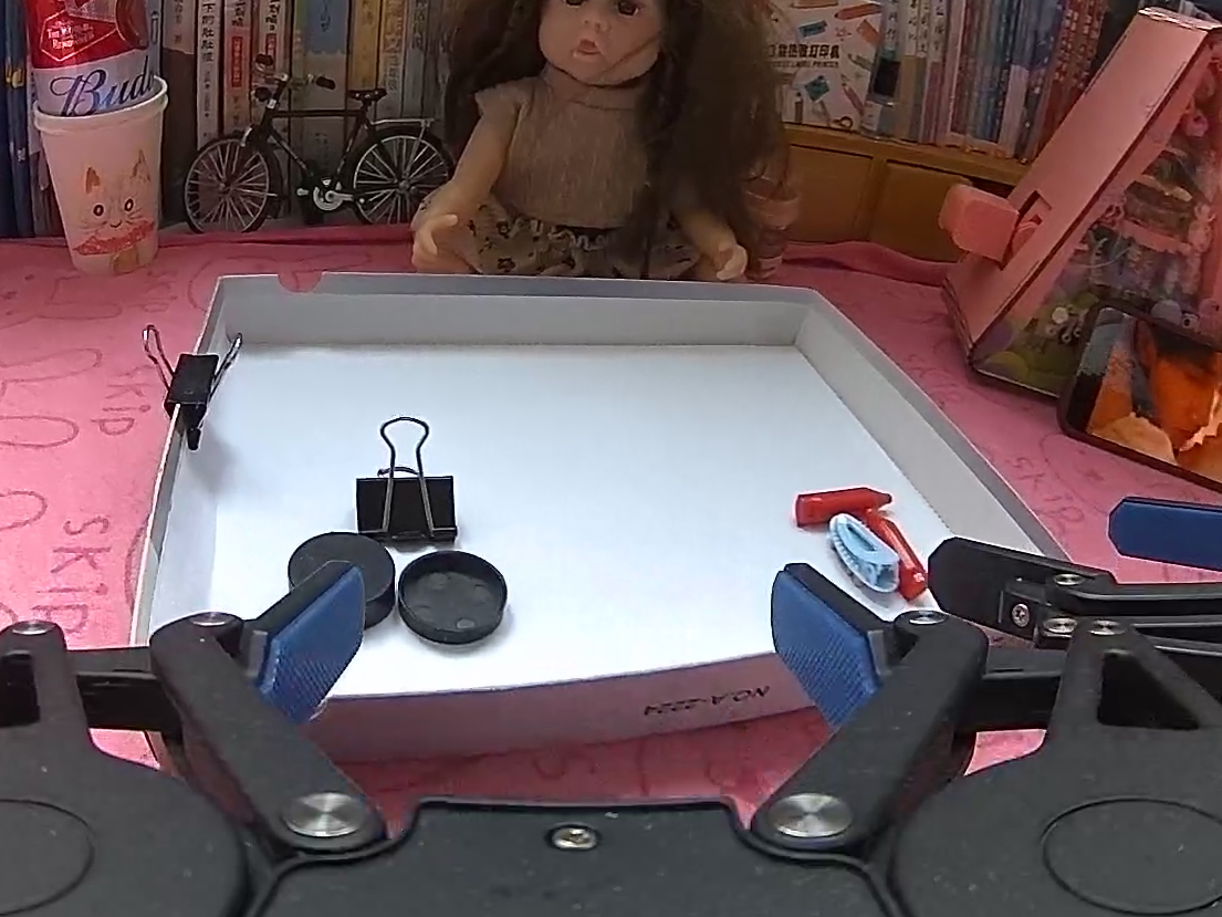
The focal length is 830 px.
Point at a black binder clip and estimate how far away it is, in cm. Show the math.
Position in the image: (403, 506)
Edges: (356, 481), (453, 478)
Apparent span = sqrt((453 - 356)^2 + (481 - 478)^2) = 97 px
Actual span: about 3.3 cm
Depth = focal length * actual span / apparent span = 830 * 3.3 / 97 = 28.2 cm
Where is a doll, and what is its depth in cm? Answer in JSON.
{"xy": [612, 101], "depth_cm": 42.2}
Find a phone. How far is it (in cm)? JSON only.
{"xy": [1171, 400], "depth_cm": 38.6}
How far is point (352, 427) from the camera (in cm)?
32.2
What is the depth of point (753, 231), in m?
0.48
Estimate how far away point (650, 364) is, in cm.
40.0
